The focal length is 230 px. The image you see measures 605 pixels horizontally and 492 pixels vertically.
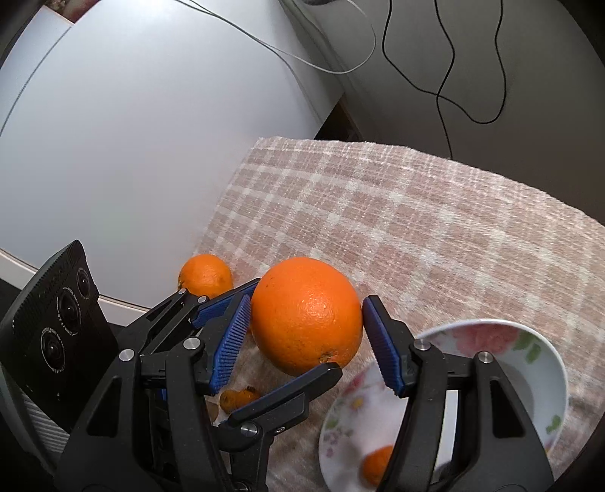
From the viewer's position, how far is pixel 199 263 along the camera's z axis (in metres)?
0.23

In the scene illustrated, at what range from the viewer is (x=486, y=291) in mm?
128

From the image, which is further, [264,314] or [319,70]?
[319,70]

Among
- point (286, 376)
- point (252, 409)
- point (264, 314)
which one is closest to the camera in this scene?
point (252, 409)

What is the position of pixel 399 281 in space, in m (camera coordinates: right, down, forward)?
(0.074, 0.032, 0.168)

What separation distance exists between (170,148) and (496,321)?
39.9cm

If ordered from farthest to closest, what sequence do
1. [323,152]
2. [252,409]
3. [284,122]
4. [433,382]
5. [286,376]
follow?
[284,122] > [323,152] > [286,376] > [252,409] > [433,382]

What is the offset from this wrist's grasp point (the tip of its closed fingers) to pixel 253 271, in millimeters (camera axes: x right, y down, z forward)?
(-57, -1, 123)

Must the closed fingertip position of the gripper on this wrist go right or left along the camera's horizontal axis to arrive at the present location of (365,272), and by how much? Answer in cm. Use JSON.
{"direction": "right", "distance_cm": 5.0}

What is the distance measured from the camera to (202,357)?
69 mm

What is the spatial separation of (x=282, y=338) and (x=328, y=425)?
0.08 meters

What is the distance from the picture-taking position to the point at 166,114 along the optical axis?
25.5cm

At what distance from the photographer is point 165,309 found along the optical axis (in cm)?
14.2

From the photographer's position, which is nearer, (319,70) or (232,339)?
(232,339)

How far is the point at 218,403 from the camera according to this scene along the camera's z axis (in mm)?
204

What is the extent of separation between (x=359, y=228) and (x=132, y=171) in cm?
30.2

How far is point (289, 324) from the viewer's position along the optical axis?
106 millimetres

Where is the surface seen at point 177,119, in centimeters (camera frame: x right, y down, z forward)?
(-18.3, -17.4, 27.0)

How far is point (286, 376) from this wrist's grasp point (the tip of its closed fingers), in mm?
106

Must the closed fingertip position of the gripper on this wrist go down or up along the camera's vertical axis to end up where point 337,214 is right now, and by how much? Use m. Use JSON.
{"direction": "up", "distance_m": 0.061}

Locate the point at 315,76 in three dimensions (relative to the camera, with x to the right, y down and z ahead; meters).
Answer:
(0.026, -0.352, 0.414)

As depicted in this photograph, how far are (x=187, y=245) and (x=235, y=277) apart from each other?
146 millimetres

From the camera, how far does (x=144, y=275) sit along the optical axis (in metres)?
0.31

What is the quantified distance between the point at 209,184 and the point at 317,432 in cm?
36.1

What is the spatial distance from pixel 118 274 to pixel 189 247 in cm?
13.3

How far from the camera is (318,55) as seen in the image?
392 millimetres
